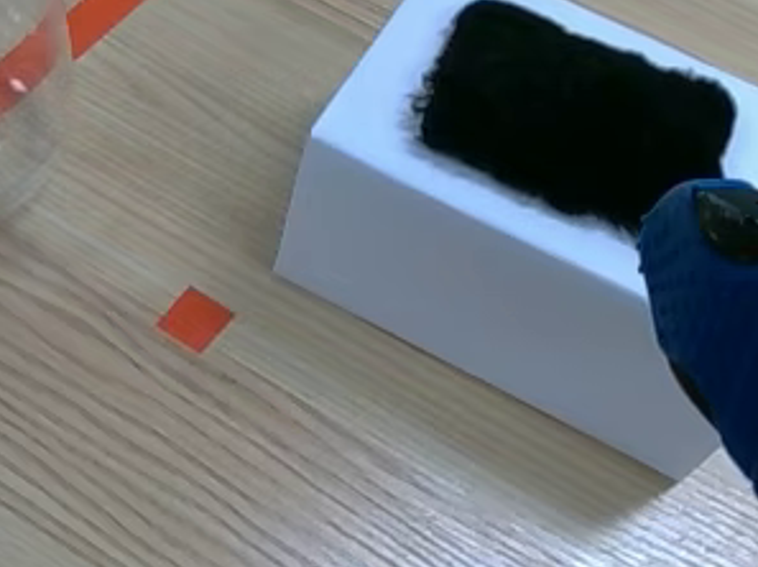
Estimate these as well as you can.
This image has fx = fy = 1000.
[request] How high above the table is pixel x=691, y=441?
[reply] 1.1 inches
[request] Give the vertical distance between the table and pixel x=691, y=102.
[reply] 3.5 inches
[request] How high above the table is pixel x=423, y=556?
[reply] 0.0 inches
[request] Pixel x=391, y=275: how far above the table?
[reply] 1.3 inches
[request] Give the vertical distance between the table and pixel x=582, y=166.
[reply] 3.4 inches
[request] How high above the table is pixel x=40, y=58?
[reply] 2.6 inches
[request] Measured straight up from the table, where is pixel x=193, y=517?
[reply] 0.0 inches
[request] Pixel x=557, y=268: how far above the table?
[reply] 2.9 inches
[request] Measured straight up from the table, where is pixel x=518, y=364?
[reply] 0.9 inches
